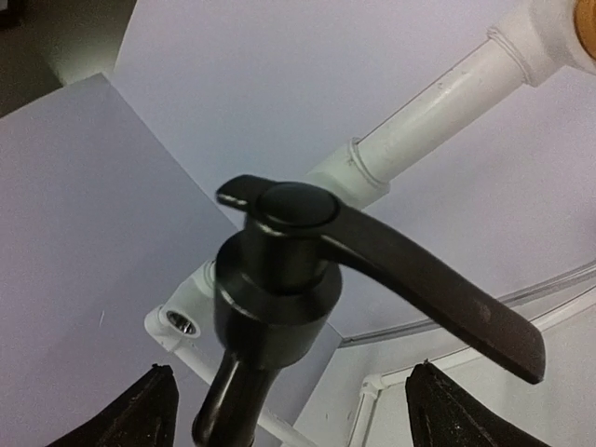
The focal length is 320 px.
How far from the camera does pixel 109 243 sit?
575 mm

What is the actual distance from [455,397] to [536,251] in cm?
50.6

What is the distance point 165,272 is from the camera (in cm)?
62.5

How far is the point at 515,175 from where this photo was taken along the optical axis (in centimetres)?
38.5

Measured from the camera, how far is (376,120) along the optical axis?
1.488 feet

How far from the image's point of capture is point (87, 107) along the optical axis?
64.0 cm

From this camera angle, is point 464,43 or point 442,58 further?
point 442,58

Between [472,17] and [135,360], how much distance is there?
76.4 cm

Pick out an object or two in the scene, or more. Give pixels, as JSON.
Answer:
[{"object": "black faucet", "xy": [280, 269]}]

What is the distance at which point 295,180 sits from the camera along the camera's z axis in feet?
1.954

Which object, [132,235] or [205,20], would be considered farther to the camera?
[132,235]

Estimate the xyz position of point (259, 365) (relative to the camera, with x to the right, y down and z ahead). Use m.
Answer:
(-0.010, 0.043, 0.091)

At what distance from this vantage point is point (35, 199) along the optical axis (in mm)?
505

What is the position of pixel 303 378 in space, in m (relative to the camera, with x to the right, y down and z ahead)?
(0.028, 0.367, 0.703)

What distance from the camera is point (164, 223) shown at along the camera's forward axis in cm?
66.5

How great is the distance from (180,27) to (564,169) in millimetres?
698

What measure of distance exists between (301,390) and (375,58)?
69.4 cm

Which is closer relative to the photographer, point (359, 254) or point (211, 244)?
point (359, 254)
